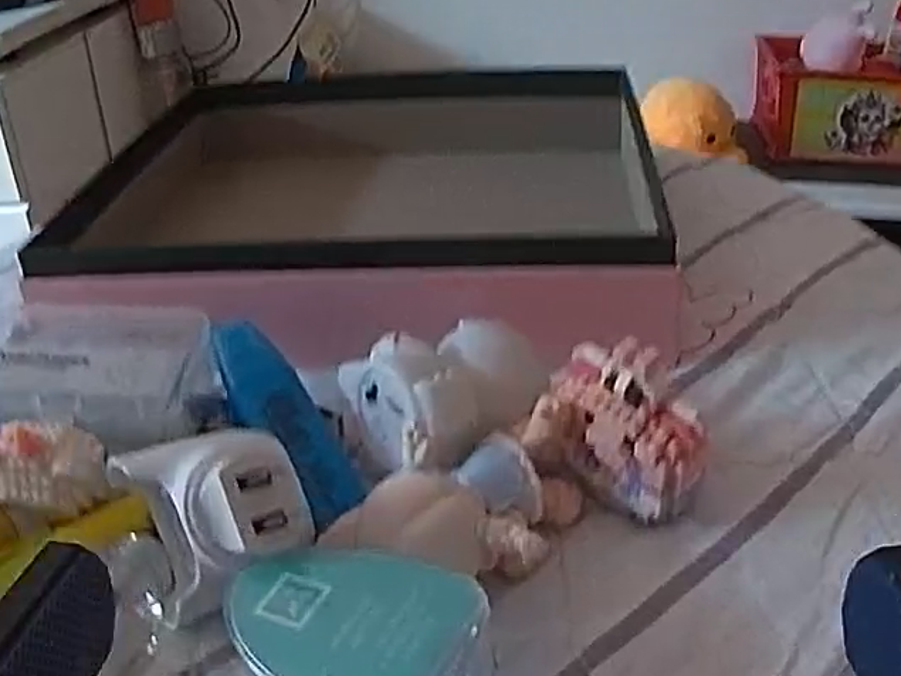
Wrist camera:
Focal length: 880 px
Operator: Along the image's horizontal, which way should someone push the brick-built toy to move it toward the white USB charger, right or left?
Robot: left
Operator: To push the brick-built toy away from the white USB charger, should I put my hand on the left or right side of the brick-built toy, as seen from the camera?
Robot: left
